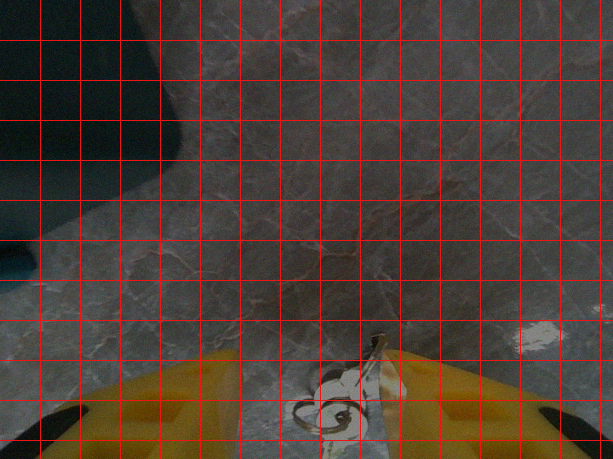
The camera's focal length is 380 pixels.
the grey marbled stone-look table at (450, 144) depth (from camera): 88 millimetres
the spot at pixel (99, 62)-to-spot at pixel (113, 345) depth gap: 42 millimetres
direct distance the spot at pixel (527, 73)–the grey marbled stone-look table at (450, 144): 22 millimetres
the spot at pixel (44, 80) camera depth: 68 millimetres
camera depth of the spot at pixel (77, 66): 77 millimetres
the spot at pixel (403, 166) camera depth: 92 millimetres
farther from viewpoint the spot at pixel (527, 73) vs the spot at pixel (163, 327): The spot at pixel (163, 327)
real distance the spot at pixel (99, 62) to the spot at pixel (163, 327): 78 millimetres
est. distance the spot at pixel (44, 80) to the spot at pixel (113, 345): 90 millimetres
